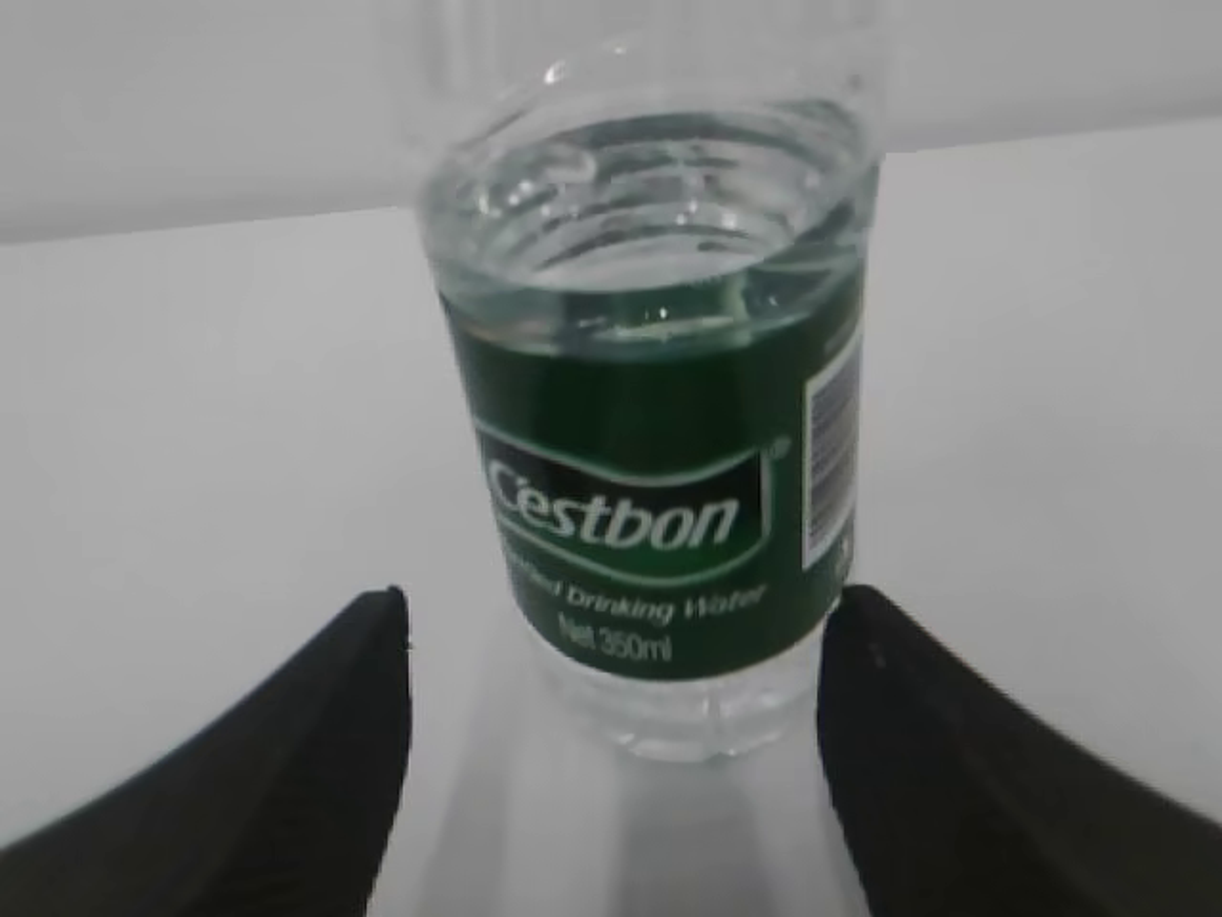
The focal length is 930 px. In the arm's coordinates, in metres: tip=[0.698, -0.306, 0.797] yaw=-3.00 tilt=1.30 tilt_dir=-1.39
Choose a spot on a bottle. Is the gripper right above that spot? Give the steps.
Bottle: pixel (648, 478)
Going straight down, the gripper lands at: (638, 801)
Offset right in the picture ≈ 0.007 m
Offset up in the picture ≈ 0.006 m
Picture right, in the arm's axes = (cos(yaw), sin(yaw)) = (cos(-3.00), sin(-3.00)) = (-0.990, -0.141)
Picture up, in the arm's axes = (-sin(yaw), cos(yaw)) = (0.141, -0.990)
Move = offset right × picture right + offset up × picture up = 0.007 × (-0.990, -0.141) + 0.006 × (0.141, -0.990) = (-0.006, -0.007) m
Target = tip + move = (0.698, -0.306) + (-0.006, -0.007) = (0.692, -0.313) m
Distance to move = √((-0.006)² + (-0.007)²) = 0.009 m
Lined up (within 0.02 m)? 0.009 < 0.02, so yes
